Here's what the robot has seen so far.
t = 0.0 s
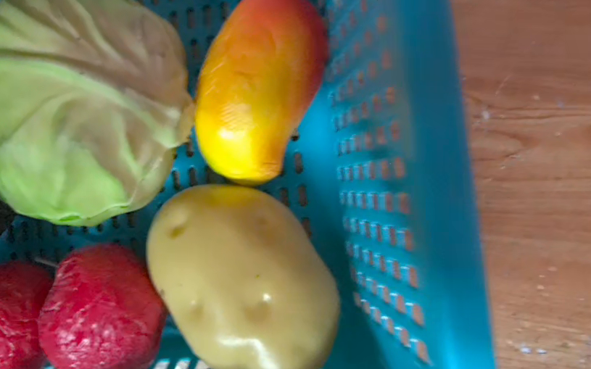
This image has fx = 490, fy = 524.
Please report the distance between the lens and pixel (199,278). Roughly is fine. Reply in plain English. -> The depth at pixel (199,278) is 19 centimetres.
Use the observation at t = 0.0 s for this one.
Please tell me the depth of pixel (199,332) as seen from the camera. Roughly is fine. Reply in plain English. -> Pixel (199,332) sits 20 centimetres from the camera.
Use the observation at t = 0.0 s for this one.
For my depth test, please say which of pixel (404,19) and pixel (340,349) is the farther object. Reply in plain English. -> In terms of distance to the camera, between pixel (404,19) and pixel (340,349) the larger belongs to pixel (340,349).
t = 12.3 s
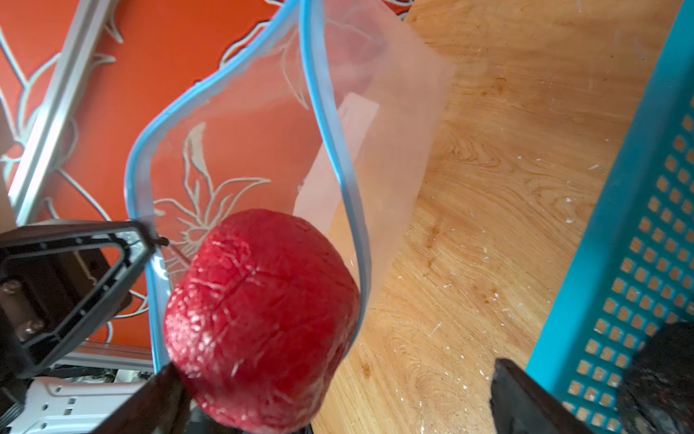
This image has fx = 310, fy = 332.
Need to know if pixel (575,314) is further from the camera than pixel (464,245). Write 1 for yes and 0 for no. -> 0
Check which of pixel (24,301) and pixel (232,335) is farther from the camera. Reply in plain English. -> From the camera's viewpoint, the farther of pixel (24,301) and pixel (232,335) is pixel (24,301).
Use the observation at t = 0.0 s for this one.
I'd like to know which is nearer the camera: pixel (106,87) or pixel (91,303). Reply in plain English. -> Comparing pixel (106,87) with pixel (91,303), the nearer to the camera is pixel (106,87).
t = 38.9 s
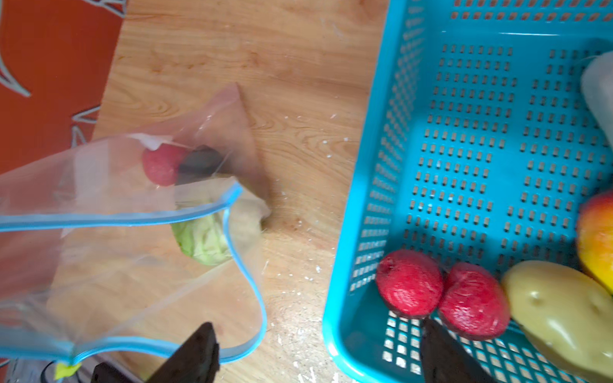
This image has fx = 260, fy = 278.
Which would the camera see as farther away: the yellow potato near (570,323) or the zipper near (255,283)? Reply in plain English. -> Depth comparison of the yellow potato near (570,323) and the zipper near (255,283): the farther is the zipper.
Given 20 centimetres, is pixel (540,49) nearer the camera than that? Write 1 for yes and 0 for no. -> 0
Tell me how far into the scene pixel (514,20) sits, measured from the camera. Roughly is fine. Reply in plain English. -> In this image, the depth of pixel (514,20) is roughly 24 centimetres.
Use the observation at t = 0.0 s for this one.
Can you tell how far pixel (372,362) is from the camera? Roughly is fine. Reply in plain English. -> The depth of pixel (372,362) is 20 centimetres.
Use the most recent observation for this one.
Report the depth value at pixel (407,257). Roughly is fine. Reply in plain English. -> Relative to the camera, pixel (407,257) sits at a depth of 24 centimetres.
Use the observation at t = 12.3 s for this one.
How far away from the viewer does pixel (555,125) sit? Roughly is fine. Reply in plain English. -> The estimated depth of pixel (555,125) from the camera is 30 centimetres.
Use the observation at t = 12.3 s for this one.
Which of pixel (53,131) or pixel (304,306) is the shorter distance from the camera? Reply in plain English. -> Between pixel (53,131) and pixel (304,306), the lens is nearest to pixel (304,306).
